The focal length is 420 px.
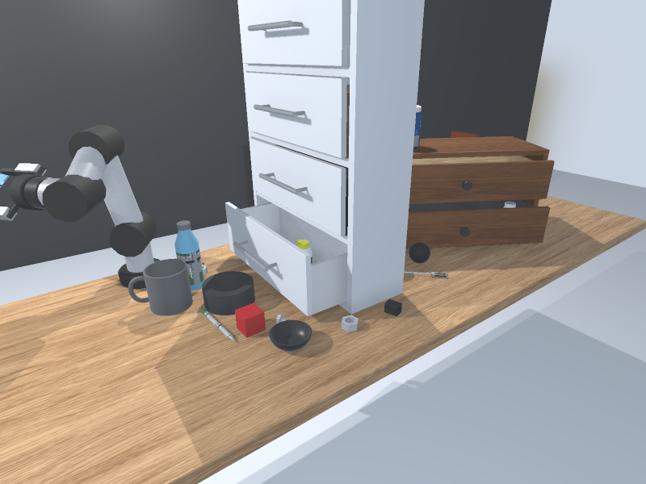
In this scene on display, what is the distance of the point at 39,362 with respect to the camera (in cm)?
78.3

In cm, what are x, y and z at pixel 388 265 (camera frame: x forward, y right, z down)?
(93.0, 14.3, 5.3)

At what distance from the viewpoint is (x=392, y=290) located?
0.968 metres

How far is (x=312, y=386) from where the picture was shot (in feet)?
2.356

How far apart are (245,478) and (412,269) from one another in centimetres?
91.4

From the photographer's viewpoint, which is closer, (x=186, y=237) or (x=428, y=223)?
(x=186, y=237)

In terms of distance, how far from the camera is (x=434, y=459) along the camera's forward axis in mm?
1453

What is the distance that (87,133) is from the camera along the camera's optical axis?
87.6 cm

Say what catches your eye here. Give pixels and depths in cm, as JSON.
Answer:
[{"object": "block", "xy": [392, 307], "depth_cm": 90.2}, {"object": "bottle", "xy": [190, 253], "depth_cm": 97.7}, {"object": "mug", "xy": [166, 289], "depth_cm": 89.2}]

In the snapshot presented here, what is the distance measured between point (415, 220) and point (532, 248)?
364mm

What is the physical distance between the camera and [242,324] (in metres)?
0.843

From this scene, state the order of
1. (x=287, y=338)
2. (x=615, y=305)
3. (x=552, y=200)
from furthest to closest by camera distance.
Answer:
(x=615, y=305), (x=552, y=200), (x=287, y=338)

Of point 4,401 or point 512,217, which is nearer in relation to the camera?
point 4,401

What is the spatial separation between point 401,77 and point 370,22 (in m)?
0.117

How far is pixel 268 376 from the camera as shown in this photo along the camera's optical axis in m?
0.743

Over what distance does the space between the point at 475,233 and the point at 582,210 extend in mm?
582

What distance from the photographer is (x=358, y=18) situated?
684 mm

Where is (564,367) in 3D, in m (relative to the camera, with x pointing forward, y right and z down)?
(1.865, 1.065, 0.555)
